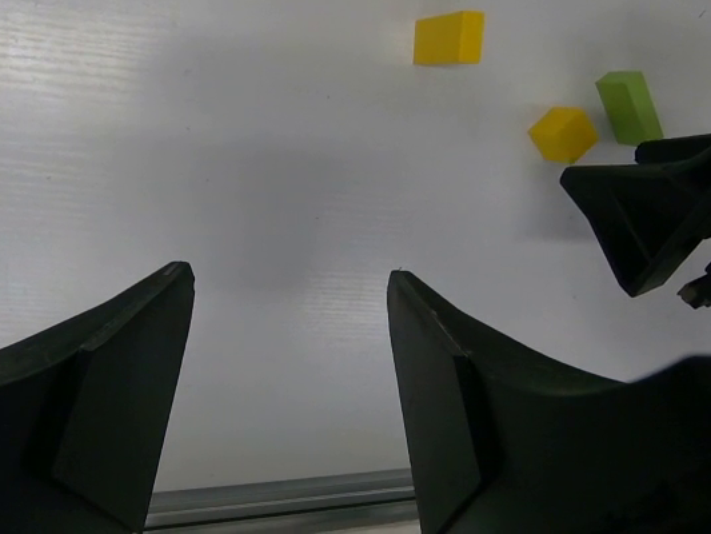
[INFO] 3D distance between the small lime-green square block at (623, 90) and the yellow cube at (448, 39): 13.9 centimeters
[INFO] width of the yellow cube at (448, 39): 2.4 centimeters
[INFO] depth reading for the small lime-green square block at (623, 90): 32.6 centimeters
